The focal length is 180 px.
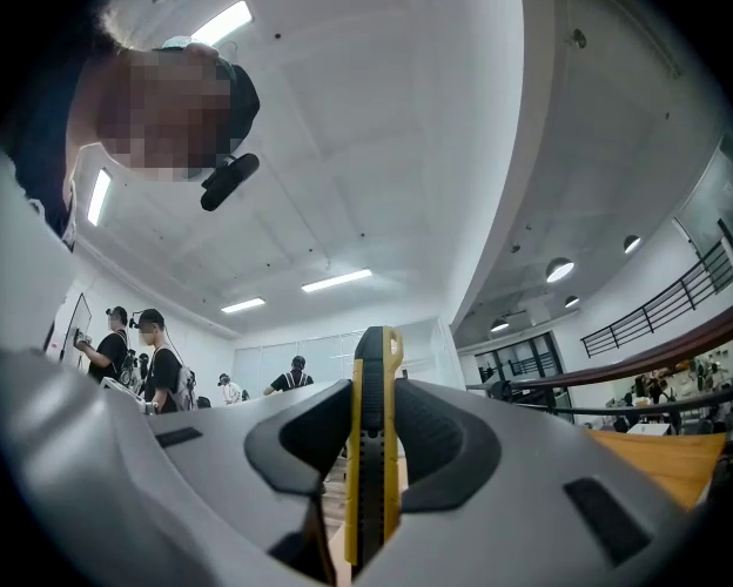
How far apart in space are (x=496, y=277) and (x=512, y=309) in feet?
5.741

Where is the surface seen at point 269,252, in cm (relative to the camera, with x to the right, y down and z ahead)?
(-203.4, -85.0, 343.0)

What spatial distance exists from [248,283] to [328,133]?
153.30 inches

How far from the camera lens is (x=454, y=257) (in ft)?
7.691

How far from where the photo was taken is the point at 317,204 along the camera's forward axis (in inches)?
106.26

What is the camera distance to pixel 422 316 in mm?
3531

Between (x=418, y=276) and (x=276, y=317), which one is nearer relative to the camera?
(x=418, y=276)

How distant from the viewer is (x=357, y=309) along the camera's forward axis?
13.209 feet

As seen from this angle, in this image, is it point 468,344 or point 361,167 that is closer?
point 361,167

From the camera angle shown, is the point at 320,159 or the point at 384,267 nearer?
the point at 320,159

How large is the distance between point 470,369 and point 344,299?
16.890 feet

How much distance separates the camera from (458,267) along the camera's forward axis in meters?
2.221

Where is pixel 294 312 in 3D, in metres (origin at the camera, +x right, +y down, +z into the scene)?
(-1.891, 0.506, 4.456)

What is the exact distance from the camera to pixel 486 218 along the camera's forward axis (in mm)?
1243

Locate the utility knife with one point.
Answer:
[375,452]

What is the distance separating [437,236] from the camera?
2.944 m

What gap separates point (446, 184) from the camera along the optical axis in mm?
1893

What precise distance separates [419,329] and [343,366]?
183.5 cm
